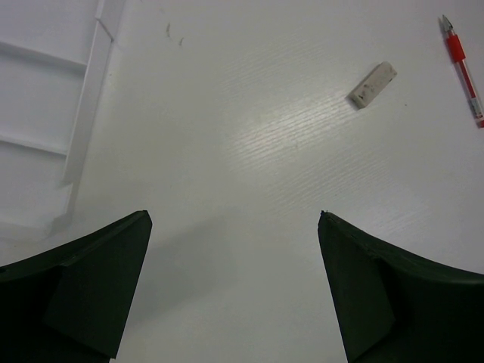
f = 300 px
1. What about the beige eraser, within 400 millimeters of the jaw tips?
yep
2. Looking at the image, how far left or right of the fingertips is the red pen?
The lateral offset of the red pen from the gripper fingertips is 265 millimeters to the right.
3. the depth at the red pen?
From the viewpoint of this photo, the red pen is 342 millimeters away.
